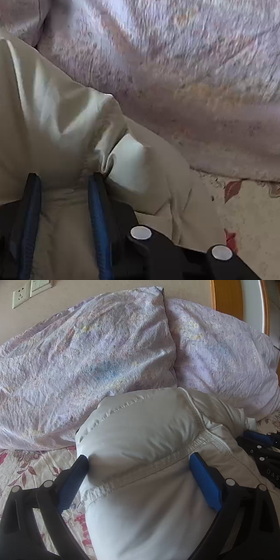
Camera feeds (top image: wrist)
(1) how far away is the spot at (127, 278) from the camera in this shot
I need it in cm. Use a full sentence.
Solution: Along the camera's viewing axis, the spot at (127, 278) is 6.9 centimeters out.
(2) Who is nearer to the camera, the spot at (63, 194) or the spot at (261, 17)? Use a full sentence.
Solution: Comparing the spot at (63, 194) with the spot at (261, 17), the nearer to the camera is the spot at (63, 194).
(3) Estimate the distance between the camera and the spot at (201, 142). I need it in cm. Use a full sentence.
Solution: The spot at (201, 142) is at a depth of 24.1 centimeters.
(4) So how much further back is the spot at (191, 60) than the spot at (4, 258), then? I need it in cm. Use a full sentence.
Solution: The depth of the spot at (191, 60) minus the depth of the spot at (4, 258) comes out to 15.3 centimeters.
